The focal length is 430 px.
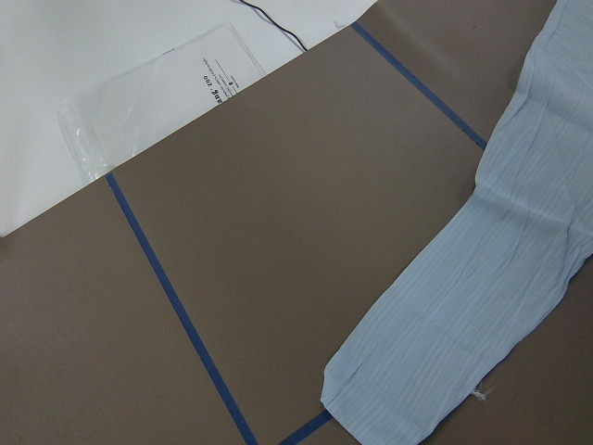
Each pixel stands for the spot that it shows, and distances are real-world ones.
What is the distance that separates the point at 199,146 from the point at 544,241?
1.394 ft

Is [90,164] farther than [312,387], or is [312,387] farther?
[90,164]

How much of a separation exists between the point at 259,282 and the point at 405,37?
1.280 ft

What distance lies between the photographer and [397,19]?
60.7cm

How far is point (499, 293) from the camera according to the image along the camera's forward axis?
44.6 centimetres

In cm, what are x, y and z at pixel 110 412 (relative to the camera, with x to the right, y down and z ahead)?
(-19.5, 19.6, 45.1)

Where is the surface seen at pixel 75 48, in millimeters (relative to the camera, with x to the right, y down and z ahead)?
(-423, -337, 821)

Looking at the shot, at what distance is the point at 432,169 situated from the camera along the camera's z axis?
0.512 meters

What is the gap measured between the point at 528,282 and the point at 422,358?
0.137 metres

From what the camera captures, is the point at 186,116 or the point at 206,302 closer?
the point at 206,302

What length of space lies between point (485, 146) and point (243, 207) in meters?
0.299

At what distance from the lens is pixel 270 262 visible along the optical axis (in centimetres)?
49.3

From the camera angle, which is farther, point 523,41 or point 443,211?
point 523,41

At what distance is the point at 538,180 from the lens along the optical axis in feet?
1.599

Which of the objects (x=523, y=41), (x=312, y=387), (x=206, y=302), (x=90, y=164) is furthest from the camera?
(x=90, y=164)

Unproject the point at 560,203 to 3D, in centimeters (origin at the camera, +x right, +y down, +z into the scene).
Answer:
(28.9, -2.4, 47.3)

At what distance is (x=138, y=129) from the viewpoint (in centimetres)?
72.3

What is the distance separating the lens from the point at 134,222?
0.537 meters

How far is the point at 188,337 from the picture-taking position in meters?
0.471

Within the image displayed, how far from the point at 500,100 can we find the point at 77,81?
0.710 meters

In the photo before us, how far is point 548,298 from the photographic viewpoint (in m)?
0.438

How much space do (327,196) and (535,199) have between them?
9.10 inches

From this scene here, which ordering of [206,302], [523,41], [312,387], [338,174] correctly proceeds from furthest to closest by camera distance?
[523,41] → [338,174] → [206,302] → [312,387]
